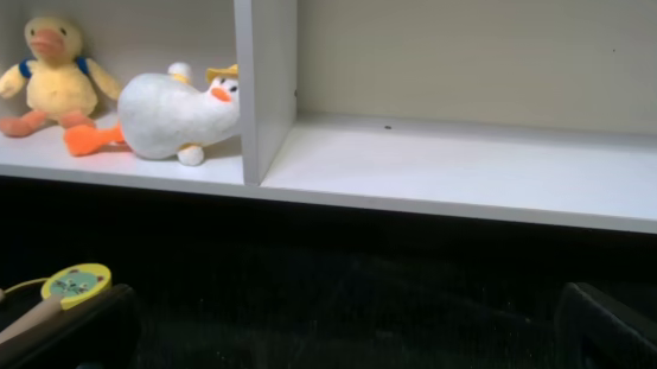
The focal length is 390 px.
Q: Estimate the distance between the camera and pixel (176, 338).
A) 199 mm
B) 292 mm
A: B
Q: Please tell me the depth of the rattle seen at (49, 296) as seen from the camera.
A) 71 mm
B) 115 mm
C) 188 mm
D) 307 mm
A: D
Q: Give me the range from the camera to pixel (263, 265).
A) 367 mm
B) 168 mm
A: A
Q: Tell me how far into the scene pixel (346, 337) sits, measured from the camera.
A) 299 mm
B) 471 mm
C) 190 mm
D) 743 mm
A: A
Q: which is deeper pixel (403, 4) or pixel (216, 90)
A) pixel (216, 90)
B) pixel (403, 4)
A: B
